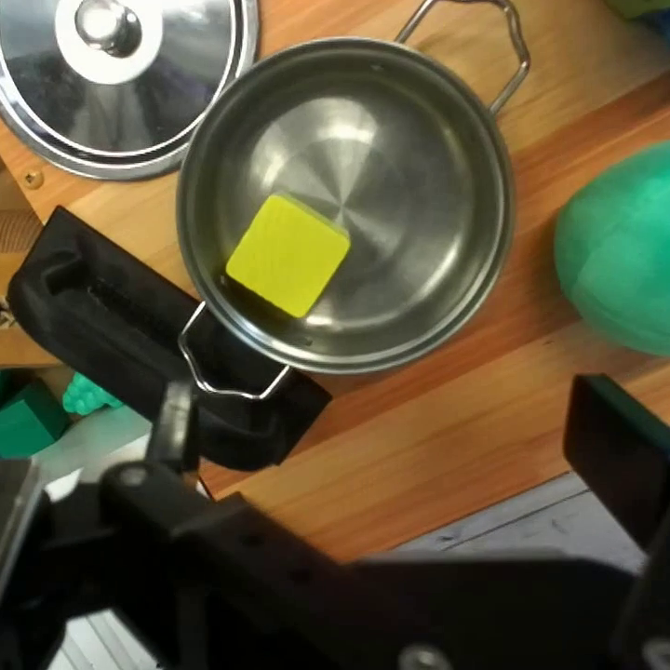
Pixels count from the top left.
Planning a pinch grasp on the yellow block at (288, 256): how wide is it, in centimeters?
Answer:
3.2 centimeters
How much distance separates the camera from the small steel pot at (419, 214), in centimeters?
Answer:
24.5 centimeters
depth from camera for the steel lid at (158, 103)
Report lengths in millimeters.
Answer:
245 millimeters
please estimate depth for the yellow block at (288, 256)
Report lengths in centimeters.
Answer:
22.9 centimeters
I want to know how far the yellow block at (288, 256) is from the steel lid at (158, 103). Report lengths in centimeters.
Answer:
7.5 centimeters
